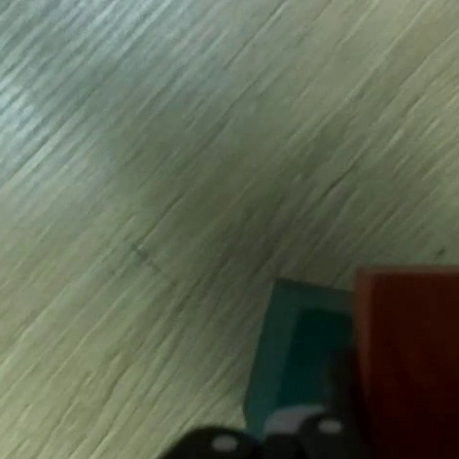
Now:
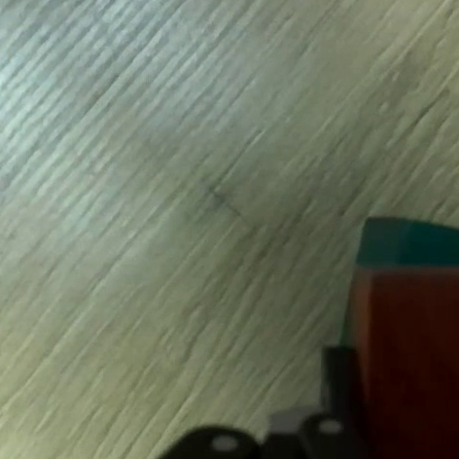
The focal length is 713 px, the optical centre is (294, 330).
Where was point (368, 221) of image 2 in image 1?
[278, 280]
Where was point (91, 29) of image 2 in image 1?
[22, 96]
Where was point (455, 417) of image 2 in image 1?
moved
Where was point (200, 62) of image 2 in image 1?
[126, 131]
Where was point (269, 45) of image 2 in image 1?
[192, 117]
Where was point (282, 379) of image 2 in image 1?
[196, 419]
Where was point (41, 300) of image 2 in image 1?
out of view
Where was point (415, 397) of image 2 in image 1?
moved
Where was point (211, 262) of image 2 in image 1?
[133, 313]
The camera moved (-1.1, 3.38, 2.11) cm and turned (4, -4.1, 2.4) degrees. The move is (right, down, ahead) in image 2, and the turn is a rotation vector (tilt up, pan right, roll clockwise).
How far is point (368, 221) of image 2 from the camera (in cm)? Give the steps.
In image 1: (278, 280)
Lens distortion: small
Corrected for the turn = (278, 280) rotated by (-4, 4.1, -2.4) degrees = (328, 329)
Disparity in y = 329 - 221 = 108 px
Pixels from centre = 329 - 330 = -1 px
Depth = (focal length · move down - pixels from centre · move ahead) / disparity = (713 · 3.38 - (-1) · 2.11) / 108 = (2409.94 - (-2.11)) / 108 = 2412.05 / 108 = 22.3 cm
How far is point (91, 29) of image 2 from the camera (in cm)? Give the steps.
In image 1: (22, 96)
Lens distortion: small
Corrected for the turn = (22, 96) rotated by (-4, 4.1, -2.4) degrees = (76, 165)
Disparity in y = 165 - 29 = 136 px
Pixels from centre = 165 - 330 = -165 px
Depth = (focal length · move down - pixels from centre · move ahead) / disparity = (713 · 3.38 - (-165) · 2.11) / 136 = (2409.94 - (-348.15)) / 136 = 2758.09 / 136 = 20.3 cm
